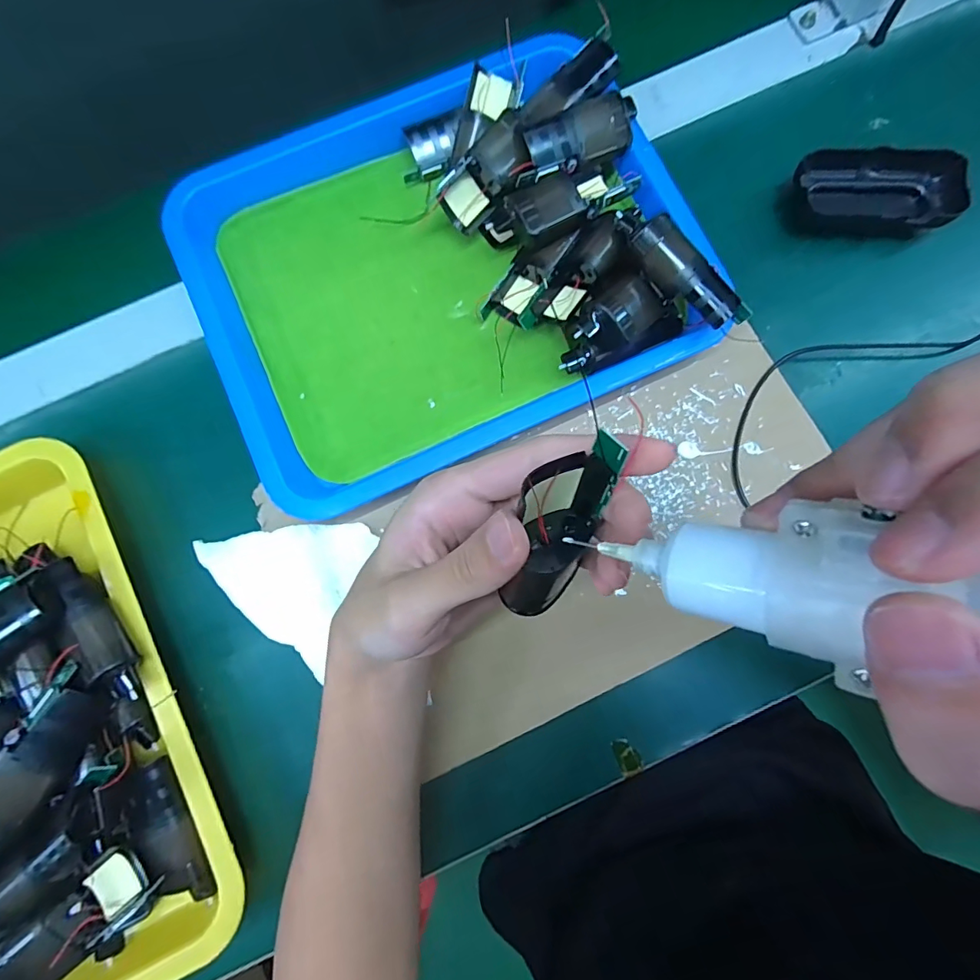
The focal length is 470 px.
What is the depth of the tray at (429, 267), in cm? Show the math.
Edges: (306, 129), (440, 470)
Actual span ≈ 25.3 cm
Apparent span = √((440 − 306)² + (470 − 129)²) = 366 px
Distance from the camera = focal length × actual span / apparent span = 470 × 25.3 / 366 = 32.5 cm
